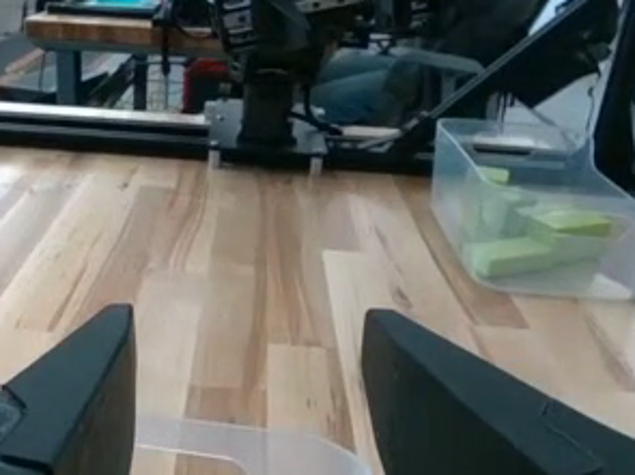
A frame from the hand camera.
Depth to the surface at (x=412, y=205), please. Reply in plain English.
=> The range from the camera to the surface at (x=412, y=205) is 69 centimeters.
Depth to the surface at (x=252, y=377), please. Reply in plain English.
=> The range from the camera to the surface at (x=252, y=377) is 40 centimeters.
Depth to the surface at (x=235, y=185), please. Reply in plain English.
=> The range from the camera to the surface at (x=235, y=185) is 68 centimeters.
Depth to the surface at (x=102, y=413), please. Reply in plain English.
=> The range from the camera to the surface at (x=102, y=413) is 8 centimeters.
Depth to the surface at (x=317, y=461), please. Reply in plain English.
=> The range from the camera to the surface at (x=317, y=461) is 24 centimeters.
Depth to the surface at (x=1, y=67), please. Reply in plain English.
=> The range from the camera to the surface at (x=1, y=67) is 403 centimeters.
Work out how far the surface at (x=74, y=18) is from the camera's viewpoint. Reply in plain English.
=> The surface at (x=74, y=18) sits 159 centimeters from the camera.
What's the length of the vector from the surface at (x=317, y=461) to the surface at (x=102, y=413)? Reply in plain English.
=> Straight-line distance, the surface at (x=317, y=461) to the surface at (x=102, y=413): 17 centimeters.
